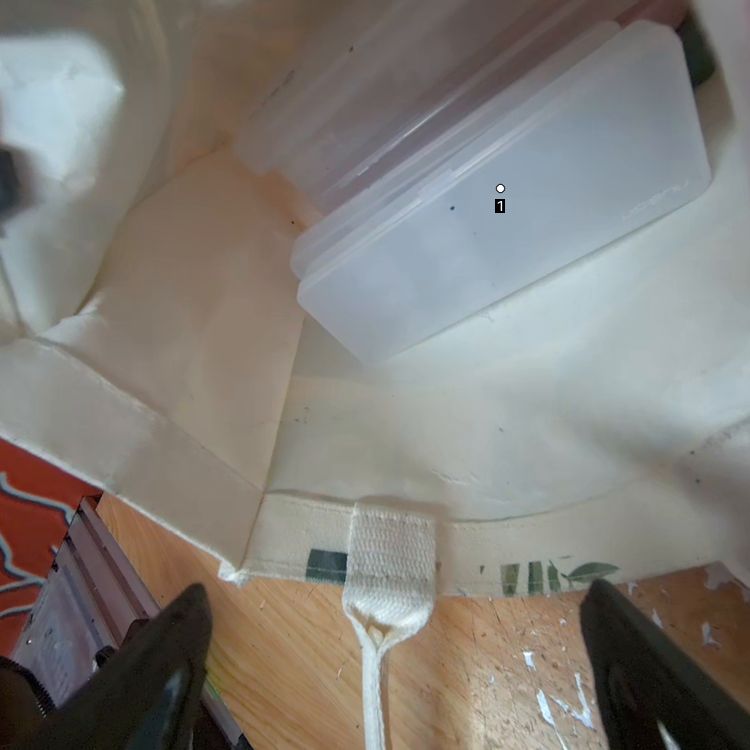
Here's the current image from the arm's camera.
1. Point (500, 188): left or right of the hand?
Right
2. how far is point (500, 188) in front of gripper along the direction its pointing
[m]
0.108 m
